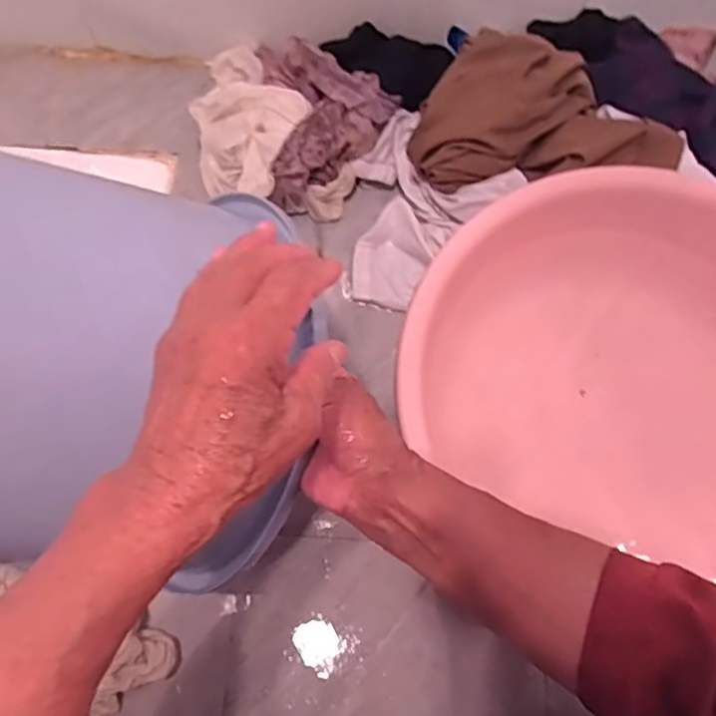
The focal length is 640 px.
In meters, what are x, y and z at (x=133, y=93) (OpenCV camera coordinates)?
(-0.302, -0.355, 0.852)

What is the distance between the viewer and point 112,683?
0.568 meters

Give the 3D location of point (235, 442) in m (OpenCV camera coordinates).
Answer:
(-0.049, 0.034, 0.255)

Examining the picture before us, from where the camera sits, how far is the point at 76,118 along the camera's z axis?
837 millimetres

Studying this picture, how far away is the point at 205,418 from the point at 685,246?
561mm

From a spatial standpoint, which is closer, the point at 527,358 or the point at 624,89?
the point at 527,358

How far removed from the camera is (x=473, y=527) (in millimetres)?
368

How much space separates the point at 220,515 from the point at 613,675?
0.734ft

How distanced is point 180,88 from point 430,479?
2.296 feet

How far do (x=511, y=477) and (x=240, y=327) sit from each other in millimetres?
475

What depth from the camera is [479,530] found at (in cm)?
36.6

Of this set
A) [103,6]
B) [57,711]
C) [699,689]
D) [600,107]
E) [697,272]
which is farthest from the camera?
[103,6]

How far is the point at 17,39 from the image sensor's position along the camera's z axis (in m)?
0.881

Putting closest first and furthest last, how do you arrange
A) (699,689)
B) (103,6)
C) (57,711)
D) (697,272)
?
(57,711) < (699,689) < (697,272) < (103,6)

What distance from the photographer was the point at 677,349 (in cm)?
66.3

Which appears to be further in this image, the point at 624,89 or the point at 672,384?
the point at 624,89

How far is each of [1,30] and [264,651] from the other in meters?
0.876

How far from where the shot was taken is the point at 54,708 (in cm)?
21.8

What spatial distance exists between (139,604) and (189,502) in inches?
1.62

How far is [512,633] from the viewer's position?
1.170 feet

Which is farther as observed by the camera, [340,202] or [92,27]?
[92,27]

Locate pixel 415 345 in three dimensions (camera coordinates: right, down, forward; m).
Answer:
(0.050, -0.011, 0.555)

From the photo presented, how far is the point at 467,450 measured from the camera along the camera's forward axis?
656 millimetres
